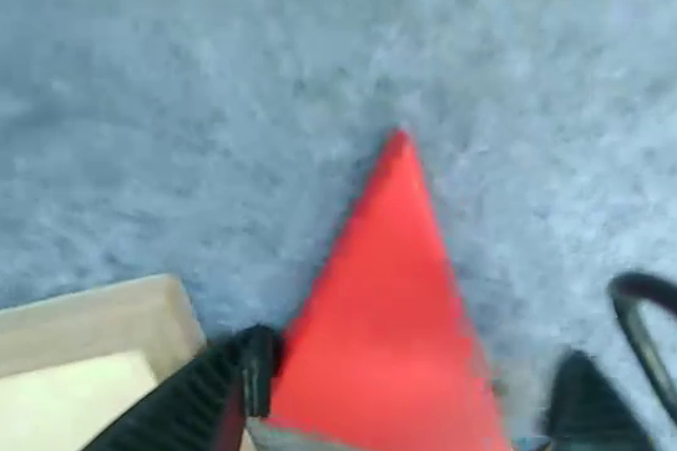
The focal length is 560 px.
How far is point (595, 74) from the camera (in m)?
0.096
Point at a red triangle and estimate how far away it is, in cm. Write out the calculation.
Pixel: (384, 375)
Edges: (284, 365), (461, 308)
Span in pixels = √((461 - 284)² + (365 - 308)²) = 186 px
Real span ≈ 3.7 cm
Depth = focal length × real span / span in pixels = 560 × 3.7 / 186 = 11.1 cm
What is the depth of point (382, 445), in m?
0.120
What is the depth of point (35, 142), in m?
0.099
